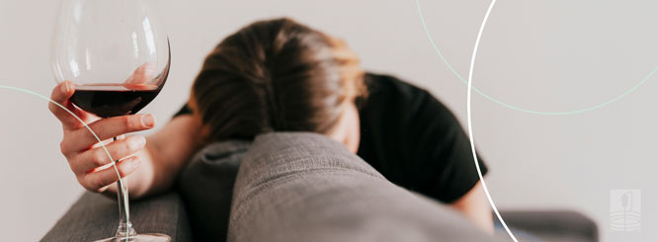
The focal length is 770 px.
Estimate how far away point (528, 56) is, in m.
0.950
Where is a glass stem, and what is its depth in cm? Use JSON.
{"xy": [123, 209], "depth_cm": 65.9}
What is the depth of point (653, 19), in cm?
80.8
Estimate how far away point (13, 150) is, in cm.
63.6
